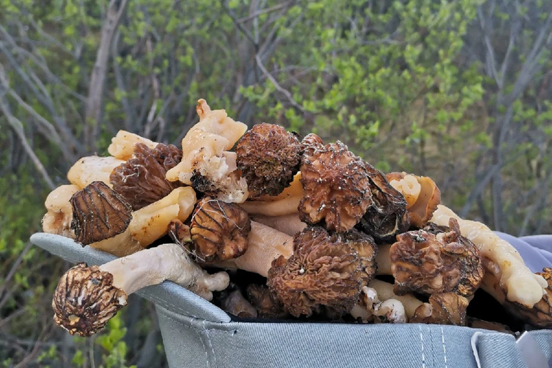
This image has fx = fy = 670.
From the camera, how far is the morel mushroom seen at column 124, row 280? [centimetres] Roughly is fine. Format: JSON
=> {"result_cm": 32}
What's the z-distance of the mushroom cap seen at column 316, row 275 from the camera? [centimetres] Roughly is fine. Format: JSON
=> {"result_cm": 33}
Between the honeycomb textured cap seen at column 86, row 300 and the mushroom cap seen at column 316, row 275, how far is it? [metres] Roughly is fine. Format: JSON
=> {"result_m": 0.11}
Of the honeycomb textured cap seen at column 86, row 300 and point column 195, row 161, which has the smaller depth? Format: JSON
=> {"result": "honeycomb textured cap seen at column 86, row 300"}
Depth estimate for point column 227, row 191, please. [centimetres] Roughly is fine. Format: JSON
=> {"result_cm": 36}
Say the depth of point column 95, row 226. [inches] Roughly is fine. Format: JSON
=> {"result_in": 13}
